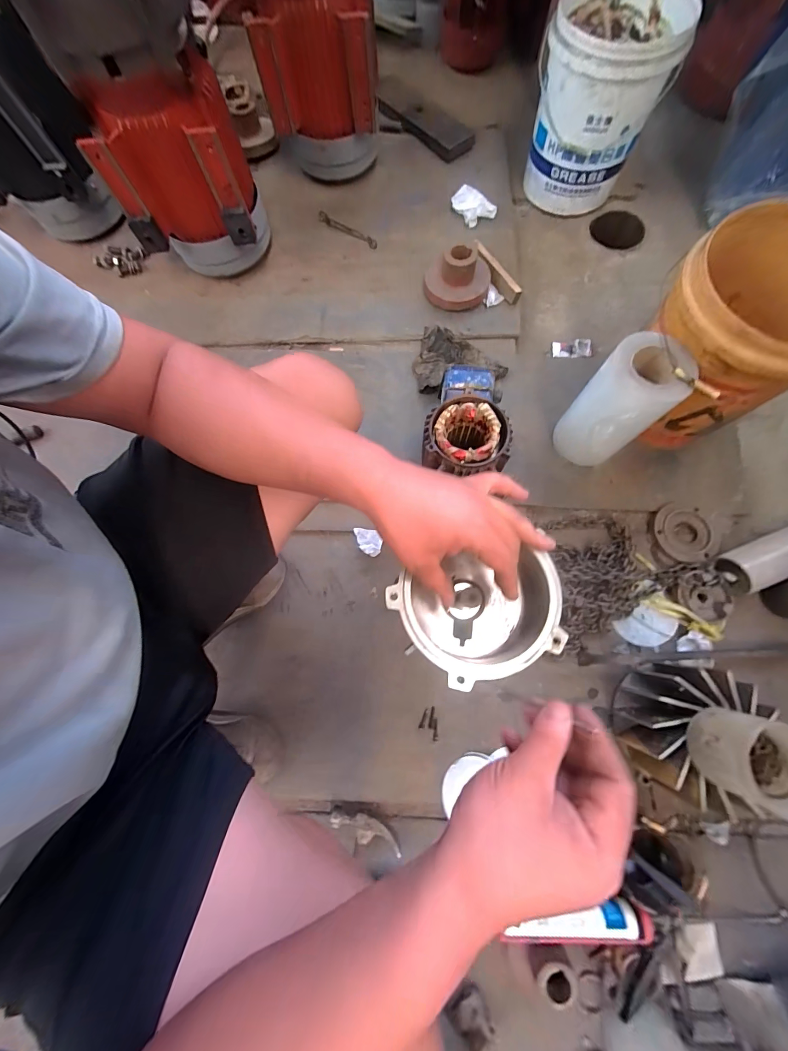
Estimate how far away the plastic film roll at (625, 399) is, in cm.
71.2
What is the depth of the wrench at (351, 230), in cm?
99.6
